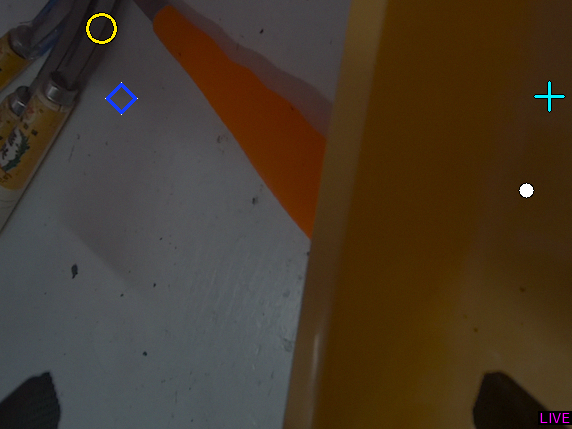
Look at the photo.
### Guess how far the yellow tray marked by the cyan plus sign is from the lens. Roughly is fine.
128 mm

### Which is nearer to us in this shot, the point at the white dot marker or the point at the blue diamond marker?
the point at the white dot marker

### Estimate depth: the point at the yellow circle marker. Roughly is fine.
228 mm

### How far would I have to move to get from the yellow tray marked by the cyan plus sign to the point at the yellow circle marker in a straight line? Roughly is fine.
214 mm

